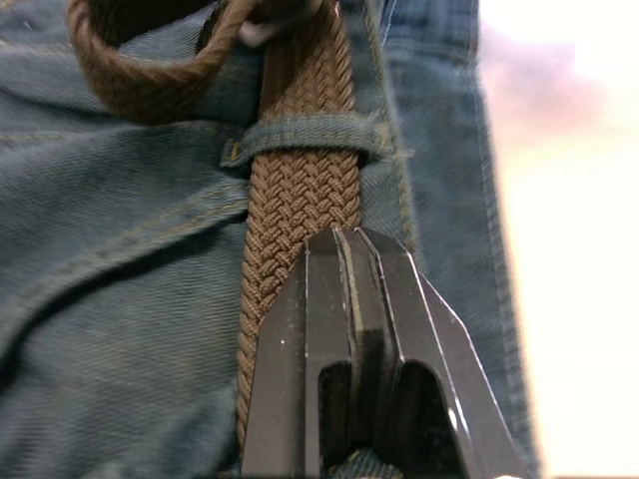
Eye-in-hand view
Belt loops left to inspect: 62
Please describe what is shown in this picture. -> A dark gripper is positioned over blue denim clothing that has a brown braided belt threaded through a belt loop.
Depth to the point @ (300, 200), please. Answer in a sentence. -> The point @ (300, 200) lies at roughly 96mm from the camera.
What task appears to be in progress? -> The gripper appears to be handling a belt on a pair of jeans.
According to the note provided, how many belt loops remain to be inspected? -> 62 belt loops
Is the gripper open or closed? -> It appears closed.
